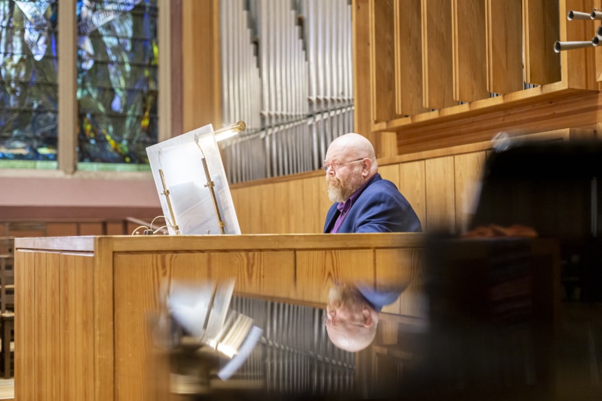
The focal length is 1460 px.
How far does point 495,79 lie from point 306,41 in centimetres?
427

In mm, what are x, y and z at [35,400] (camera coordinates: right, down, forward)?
(-936, 705, 5145)

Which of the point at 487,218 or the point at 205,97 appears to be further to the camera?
the point at 205,97

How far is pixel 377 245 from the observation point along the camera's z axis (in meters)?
3.86

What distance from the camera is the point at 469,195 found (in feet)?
3.81

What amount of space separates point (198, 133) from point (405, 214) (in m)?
1.18

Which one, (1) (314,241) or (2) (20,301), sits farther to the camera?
(2) (20,301)

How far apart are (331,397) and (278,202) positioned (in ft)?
33.2

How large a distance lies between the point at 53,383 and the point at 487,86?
295 centimetres

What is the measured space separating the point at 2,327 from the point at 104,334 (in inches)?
234

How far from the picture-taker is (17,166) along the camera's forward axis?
14195 mm

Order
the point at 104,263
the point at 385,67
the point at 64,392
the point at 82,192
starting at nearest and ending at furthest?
the point at 104,263 < the point at 64,392 < the point at 385,67 < the point at 82,192

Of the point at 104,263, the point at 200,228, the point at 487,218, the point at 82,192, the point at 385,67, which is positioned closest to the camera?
the point at 487,218

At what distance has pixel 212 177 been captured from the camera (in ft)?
16.4

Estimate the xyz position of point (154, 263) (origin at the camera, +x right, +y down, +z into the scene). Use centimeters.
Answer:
(-35, 15, 344)

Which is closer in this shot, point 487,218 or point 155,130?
point 487,218

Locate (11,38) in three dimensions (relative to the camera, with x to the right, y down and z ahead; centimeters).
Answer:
(-284, -159, 1430)

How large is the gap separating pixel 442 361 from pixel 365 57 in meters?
8.62

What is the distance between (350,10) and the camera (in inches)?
385

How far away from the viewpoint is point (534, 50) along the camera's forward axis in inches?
250

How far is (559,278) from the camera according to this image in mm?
1150

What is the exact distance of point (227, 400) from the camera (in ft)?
3.43

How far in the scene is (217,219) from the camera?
198 inches
